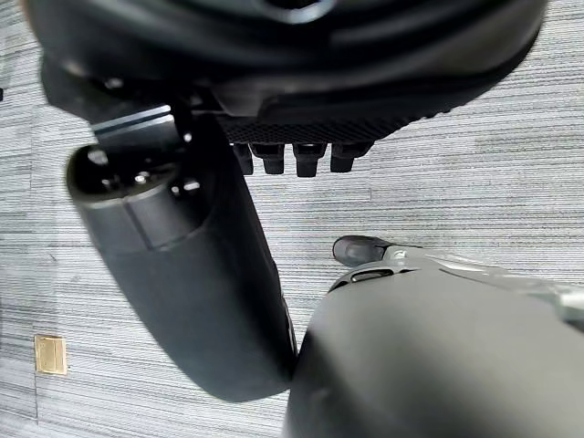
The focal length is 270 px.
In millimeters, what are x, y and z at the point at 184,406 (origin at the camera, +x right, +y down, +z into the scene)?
(-262, 446, 680)

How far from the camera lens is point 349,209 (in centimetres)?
60.2

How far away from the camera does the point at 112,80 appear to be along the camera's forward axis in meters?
0.051

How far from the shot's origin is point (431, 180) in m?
0.569

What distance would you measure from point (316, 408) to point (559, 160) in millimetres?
696

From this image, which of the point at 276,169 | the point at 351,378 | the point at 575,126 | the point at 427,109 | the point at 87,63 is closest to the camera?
the point at 87,63

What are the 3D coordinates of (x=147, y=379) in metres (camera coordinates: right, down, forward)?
(-0.367, 0.391, 0.705)

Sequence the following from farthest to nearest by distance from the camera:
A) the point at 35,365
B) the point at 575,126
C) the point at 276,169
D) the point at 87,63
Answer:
the point at 35,365 > the point at 575,126 > the point at 276,169 > the point at 87,63

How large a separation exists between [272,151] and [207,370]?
0.305ft

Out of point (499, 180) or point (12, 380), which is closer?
point (499, 180)

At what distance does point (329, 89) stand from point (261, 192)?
597 mm

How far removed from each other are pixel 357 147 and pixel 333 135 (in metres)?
0.031

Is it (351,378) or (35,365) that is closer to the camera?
(351,378)

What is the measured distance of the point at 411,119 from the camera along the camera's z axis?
77mm

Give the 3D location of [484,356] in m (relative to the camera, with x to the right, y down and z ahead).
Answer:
(0.077, 0.051, 0.108)

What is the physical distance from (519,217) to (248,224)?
65.5 centimetres

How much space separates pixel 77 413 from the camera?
29.67 inches

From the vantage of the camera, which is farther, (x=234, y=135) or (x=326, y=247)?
(x=326, y=247)

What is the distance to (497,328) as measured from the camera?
0.135 metres

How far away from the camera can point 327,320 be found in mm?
127

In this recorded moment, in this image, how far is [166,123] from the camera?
0.170 feet

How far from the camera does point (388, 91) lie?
0.209 feet
